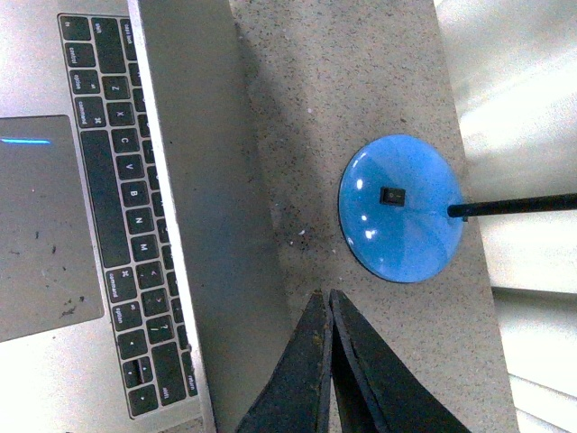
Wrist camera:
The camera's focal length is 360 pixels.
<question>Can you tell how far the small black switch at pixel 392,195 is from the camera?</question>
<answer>~29.8 centimeters.</answer>
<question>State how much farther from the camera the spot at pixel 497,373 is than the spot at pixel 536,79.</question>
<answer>~5.1 centimeters.</answer>
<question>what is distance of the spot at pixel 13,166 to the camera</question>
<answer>~22.4 centimeters.</answer>
